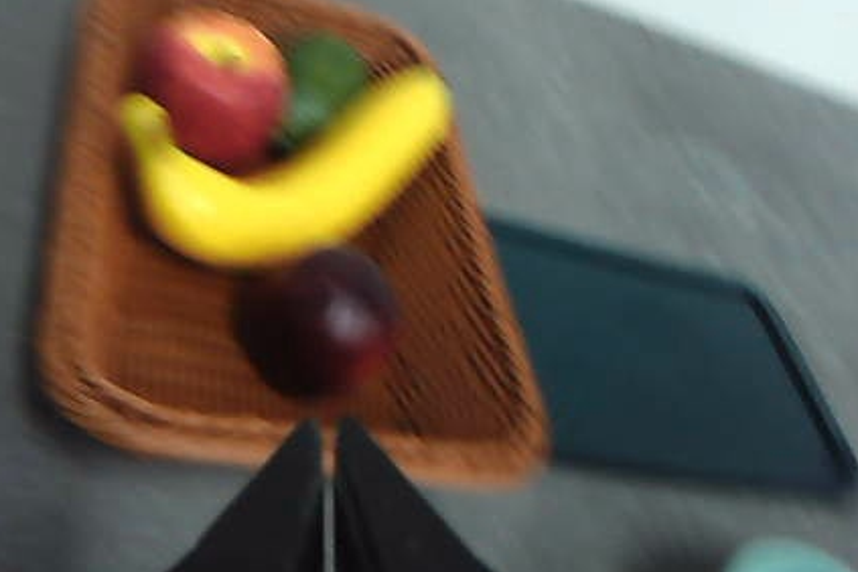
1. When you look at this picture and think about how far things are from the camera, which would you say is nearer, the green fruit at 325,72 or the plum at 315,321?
the plum
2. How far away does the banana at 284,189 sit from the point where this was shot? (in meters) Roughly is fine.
about 0.41 m
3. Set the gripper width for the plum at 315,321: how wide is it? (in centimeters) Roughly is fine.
about 7 cm
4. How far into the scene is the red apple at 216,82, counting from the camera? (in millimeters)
about 396 mm
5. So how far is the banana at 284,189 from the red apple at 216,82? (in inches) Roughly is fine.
about 2 in
